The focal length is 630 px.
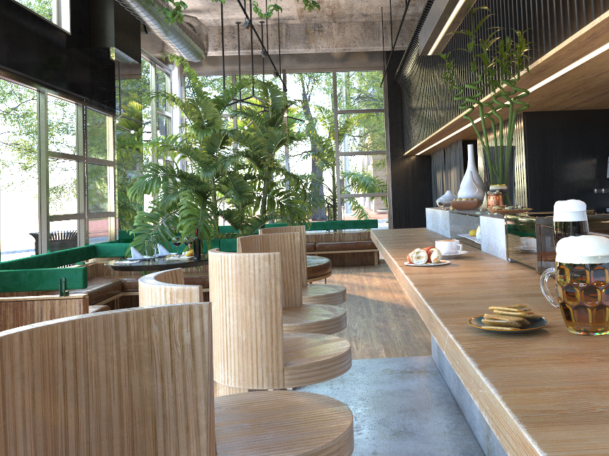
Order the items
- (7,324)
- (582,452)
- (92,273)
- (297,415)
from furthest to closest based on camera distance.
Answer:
(92,273), (7,324), (297,415), (582,452)

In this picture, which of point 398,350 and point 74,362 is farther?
point 398,350

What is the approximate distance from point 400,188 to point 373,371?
785 cm

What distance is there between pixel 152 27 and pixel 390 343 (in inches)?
197

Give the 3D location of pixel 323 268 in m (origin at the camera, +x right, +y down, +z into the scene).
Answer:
(0.25, 0.50, 7.97)

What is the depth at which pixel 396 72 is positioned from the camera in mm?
10988

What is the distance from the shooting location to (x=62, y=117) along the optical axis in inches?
296

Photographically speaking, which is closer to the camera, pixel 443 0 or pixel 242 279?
pixel 242 279

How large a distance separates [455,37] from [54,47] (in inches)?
170

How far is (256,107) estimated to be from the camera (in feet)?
39.7

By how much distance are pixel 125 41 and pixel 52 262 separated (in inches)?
124

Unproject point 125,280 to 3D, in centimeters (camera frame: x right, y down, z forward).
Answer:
(-201, 57, 746)

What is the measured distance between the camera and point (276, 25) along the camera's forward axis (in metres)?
11.1

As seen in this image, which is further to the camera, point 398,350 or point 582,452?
point 398,350

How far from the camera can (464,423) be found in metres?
3.20

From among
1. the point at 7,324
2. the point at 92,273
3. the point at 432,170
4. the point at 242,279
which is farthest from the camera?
the point at 432,170

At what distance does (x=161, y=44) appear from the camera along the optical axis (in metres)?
11.2

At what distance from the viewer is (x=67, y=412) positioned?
44.2 inches

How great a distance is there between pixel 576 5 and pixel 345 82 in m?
9.27

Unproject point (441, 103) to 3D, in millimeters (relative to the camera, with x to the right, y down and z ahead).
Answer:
(1602, -1466, 7191)

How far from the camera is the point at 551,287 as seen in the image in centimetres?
161

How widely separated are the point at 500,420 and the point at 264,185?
794 centimetres

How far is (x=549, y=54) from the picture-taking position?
3.24 m
